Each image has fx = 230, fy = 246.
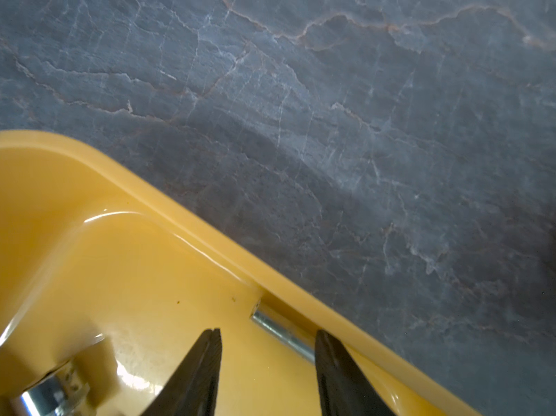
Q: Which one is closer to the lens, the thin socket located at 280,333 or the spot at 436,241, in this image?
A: The thin socket located at 280,333 is nearer the lens.
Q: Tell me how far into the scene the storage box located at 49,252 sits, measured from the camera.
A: 120 mm or so.
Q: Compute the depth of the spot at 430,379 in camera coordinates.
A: Looks like 138 mm.
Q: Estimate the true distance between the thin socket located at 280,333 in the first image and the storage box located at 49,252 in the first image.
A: Somewhere around 132 mm.
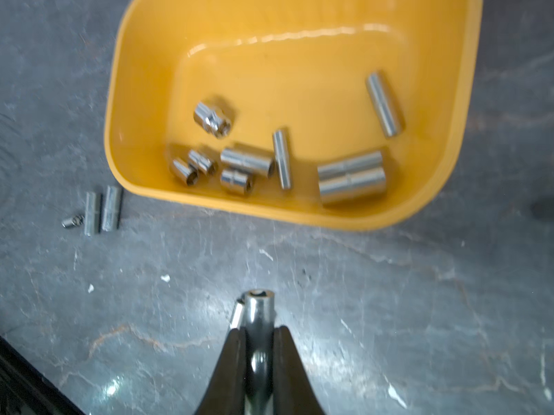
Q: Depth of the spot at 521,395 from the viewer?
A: The camera is 162 mm from the spot at 521,395.
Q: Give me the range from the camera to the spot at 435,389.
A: 173 mm, roughly.
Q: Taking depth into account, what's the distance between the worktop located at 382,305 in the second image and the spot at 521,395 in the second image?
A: Best guess: 89 mm.
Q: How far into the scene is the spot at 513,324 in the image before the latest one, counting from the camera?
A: Somewhere near 146 mm.
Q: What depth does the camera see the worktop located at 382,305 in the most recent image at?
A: Somewhere near 185 mm.
